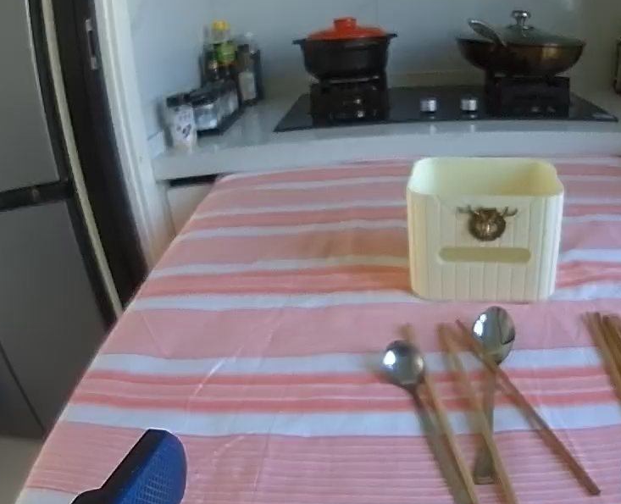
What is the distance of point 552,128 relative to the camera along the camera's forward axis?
0.952 metres

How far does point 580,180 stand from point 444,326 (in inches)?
19.41

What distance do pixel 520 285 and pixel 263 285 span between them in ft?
0.974

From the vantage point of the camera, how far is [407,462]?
366 mm

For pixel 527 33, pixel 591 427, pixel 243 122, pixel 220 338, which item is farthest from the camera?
pixel 243 122

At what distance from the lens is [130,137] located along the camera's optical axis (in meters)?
0.976

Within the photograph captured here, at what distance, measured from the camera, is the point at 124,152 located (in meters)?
0.978

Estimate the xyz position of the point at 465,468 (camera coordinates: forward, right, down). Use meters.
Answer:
(0.347, 0.110, 0.159)

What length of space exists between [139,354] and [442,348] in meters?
0.317

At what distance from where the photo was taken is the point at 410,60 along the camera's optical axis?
1.439 m

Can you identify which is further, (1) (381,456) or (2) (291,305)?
(2) (291,305)

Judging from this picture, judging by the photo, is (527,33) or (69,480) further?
(527,33)

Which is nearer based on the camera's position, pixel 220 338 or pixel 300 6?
pixel 220 338

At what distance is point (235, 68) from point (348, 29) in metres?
0.372

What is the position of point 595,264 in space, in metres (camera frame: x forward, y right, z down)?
(0.569, 0.344, 0.012)

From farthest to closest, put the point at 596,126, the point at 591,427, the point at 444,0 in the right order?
the point at 444,0
the point at 596,126
the point at 591,427

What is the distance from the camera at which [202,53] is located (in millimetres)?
1363

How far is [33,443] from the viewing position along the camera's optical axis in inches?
56.98

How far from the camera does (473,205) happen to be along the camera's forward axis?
494mm

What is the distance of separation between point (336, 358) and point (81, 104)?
75.9cm

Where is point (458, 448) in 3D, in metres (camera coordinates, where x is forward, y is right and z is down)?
(0.368, 0.110, 0.150)

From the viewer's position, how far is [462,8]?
134.7 cm

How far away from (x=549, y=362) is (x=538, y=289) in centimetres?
10.3
